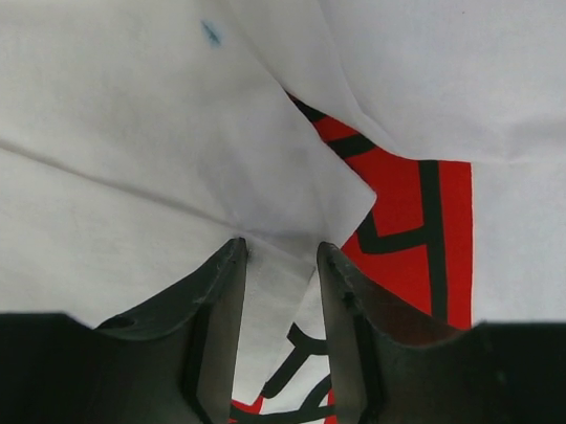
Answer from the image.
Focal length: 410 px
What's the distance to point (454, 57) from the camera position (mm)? roughly 126 mm
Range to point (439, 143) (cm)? roughly 13.6 cm
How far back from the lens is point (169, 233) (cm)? roughly 14.9 cm
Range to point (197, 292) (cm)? roughly 9.6 cm
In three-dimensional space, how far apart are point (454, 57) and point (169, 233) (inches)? roughly 4.5 in
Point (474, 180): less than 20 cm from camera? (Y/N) Y
